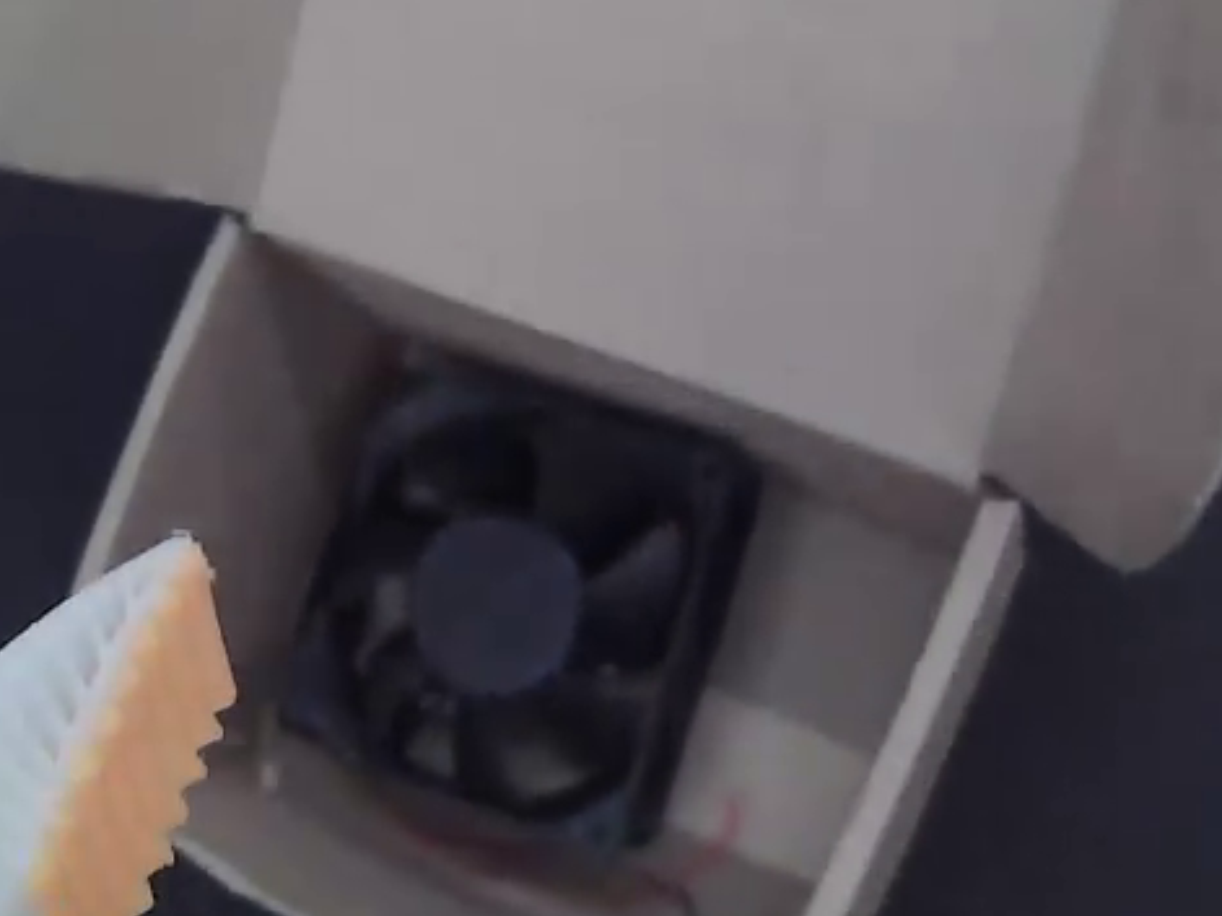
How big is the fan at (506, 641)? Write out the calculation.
Real span ≈ 9.8 cm
Opposite edges: (458, 799), (582, 400)
Span in the image = √((582 − 458)² + (799 − 400)²) = 418 px
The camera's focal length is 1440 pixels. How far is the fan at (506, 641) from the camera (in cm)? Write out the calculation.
Depth = focal length × real span / span in the image = 1440 × 9.8 / 418 = 33.8 cm
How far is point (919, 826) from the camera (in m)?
0.31
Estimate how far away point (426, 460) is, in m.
0.34
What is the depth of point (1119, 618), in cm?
31.7
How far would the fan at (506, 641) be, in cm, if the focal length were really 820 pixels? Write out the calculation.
Depth = focal length × real span / span in the image = 820 × 9.8 / 418 = 19.2 cm
